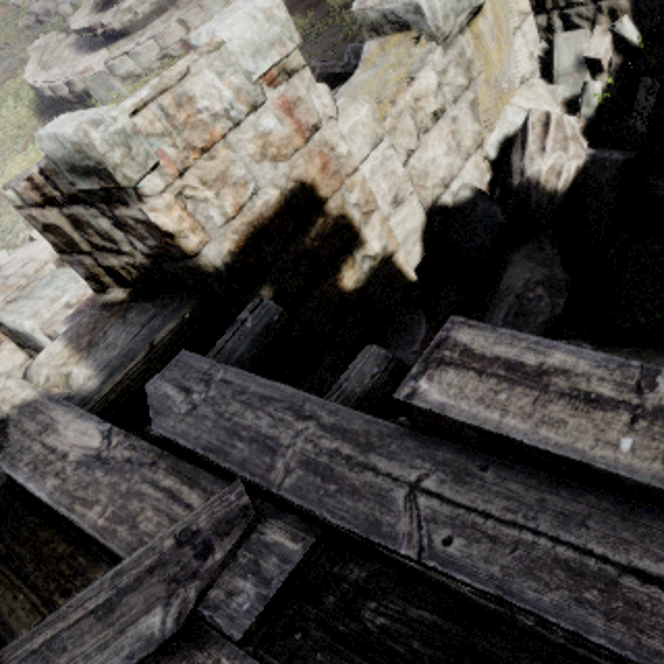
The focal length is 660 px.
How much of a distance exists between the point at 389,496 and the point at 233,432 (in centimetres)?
76

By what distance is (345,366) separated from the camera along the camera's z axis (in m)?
4.27

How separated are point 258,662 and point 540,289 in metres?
3.79

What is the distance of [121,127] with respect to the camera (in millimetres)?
3062

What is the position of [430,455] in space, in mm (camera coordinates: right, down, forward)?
(310, 377, 1998)

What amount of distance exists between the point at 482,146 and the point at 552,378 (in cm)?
438

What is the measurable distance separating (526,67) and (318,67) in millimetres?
3037

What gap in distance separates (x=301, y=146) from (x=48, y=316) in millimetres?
4405

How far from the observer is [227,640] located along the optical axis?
1.91m

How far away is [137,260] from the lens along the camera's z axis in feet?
12.4

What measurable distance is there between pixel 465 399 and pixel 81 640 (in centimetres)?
134

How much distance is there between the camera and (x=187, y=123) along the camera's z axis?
10.9ft

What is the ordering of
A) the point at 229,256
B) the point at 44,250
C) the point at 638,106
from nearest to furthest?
1. the point at 229,256
2. the point at 638,106
3. the point at 44,250

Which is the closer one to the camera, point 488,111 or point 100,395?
point 100,395

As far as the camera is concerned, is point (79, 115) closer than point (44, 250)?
Yes

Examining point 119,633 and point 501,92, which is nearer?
point 119,633

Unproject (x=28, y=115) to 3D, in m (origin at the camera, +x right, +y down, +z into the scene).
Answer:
(-7.15, -5.24, 17.56)

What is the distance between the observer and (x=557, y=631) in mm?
1477

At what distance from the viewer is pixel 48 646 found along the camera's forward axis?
84.8 inches

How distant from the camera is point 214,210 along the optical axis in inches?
137

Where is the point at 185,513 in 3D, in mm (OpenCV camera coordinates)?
(-470, 613, 2348)

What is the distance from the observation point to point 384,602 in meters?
1.76

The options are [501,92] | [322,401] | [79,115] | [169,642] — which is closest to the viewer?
[169,642]
